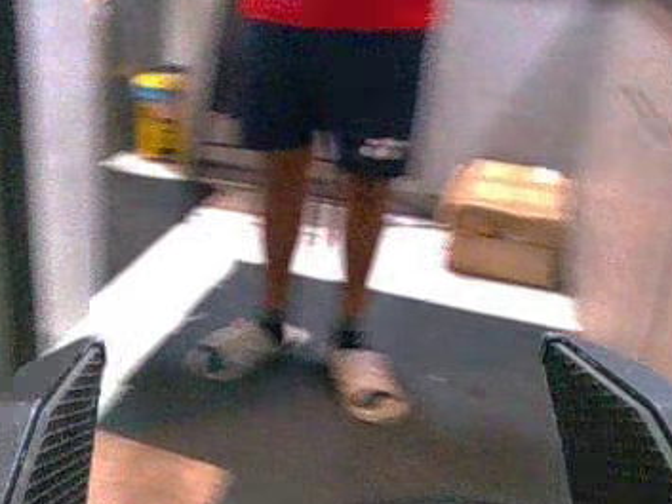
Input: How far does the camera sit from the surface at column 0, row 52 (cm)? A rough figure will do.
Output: 99 cm
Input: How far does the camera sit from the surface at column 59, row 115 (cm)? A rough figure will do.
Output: 114 cm
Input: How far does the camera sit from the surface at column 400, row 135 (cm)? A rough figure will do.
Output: 125 cm
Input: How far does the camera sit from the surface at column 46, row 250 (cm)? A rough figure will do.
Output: 117 cm
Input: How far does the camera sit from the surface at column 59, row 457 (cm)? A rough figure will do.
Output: 9 cm
